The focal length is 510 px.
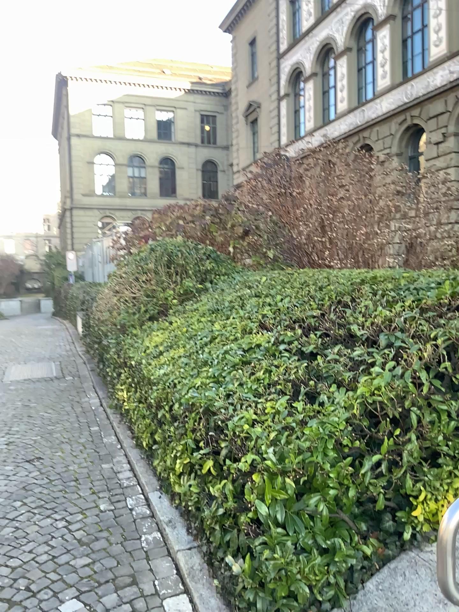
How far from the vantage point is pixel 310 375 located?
2.65m

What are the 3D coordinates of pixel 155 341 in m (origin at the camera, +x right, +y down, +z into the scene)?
(-0.70, 0.41, 4.87)

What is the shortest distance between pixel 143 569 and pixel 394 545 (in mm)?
1313

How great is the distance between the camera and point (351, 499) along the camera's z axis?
2.13 meters

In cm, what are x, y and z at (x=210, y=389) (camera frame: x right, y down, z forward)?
(-11, 54, 306)

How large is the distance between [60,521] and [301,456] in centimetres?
195

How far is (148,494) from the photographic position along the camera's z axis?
358 cm

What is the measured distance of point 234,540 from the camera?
2418 millimetres

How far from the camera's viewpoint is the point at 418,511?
2.21 meters

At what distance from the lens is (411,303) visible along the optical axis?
2.99 m

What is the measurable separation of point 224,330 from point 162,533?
1.57 meters

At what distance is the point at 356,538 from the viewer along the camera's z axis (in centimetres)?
220

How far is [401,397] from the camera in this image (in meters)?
2.33

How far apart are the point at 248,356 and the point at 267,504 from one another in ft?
3.89

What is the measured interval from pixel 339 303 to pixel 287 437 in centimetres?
147

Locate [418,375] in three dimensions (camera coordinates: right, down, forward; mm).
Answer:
(877, 351, 2350)

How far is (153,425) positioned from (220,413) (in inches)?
52.0

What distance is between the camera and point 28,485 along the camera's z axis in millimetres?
3807
